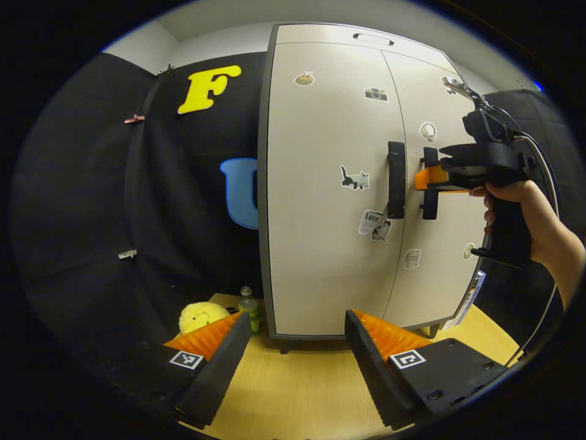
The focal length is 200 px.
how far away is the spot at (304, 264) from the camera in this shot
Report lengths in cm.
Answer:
35.9 cm.
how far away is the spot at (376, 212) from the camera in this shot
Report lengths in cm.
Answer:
32.5 cm.
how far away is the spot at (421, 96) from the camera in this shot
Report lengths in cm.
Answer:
25.9 cm.
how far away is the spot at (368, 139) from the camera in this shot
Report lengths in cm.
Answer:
29.9 cm.
